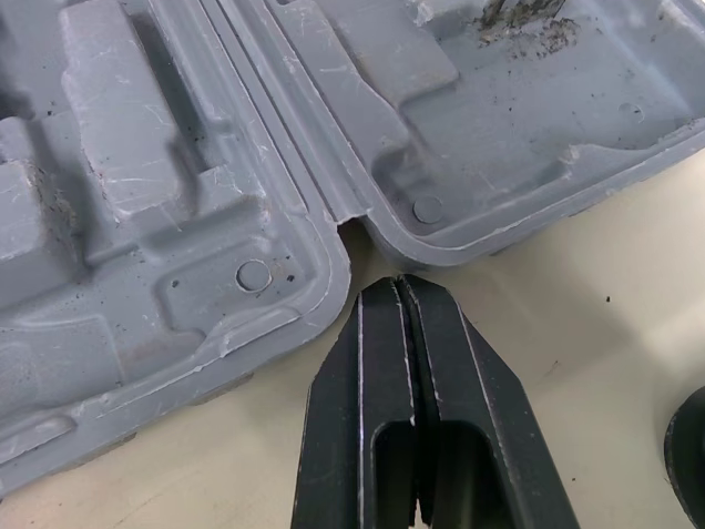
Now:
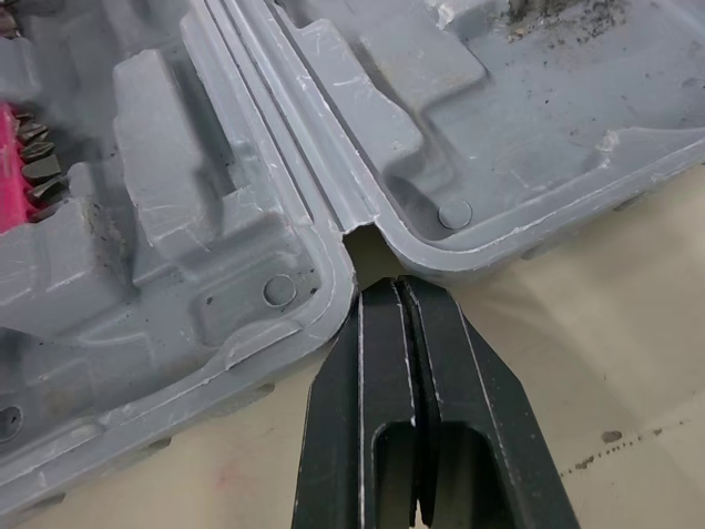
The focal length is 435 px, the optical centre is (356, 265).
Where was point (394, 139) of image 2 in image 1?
moved
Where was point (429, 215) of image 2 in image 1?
moved
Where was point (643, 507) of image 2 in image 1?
out of view
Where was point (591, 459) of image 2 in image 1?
out of view
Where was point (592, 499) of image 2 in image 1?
out of view
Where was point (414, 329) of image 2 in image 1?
on the gripper
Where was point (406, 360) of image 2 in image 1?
on the gripper
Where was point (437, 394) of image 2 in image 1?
on the gripper
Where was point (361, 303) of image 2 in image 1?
on the gripper
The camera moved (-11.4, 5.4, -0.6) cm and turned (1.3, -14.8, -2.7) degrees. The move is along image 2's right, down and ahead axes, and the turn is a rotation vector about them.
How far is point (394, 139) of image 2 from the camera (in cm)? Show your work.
In image 1: it moved, so can't triangulate
Depth by eye: about 10.1 cm
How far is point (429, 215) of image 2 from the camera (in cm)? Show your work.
In image 1: it moved, so can't triangulate
Depth by eye: about 10.3 cm
